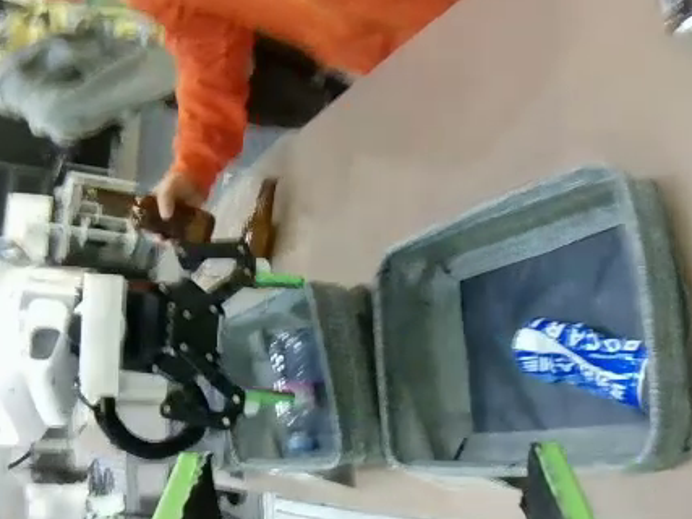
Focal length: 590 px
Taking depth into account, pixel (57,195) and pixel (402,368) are 5.205 m apart.
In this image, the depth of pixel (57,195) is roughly 4.950 m.
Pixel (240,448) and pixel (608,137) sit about 0.656 m from each other.
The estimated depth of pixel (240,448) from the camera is 0.830 m.
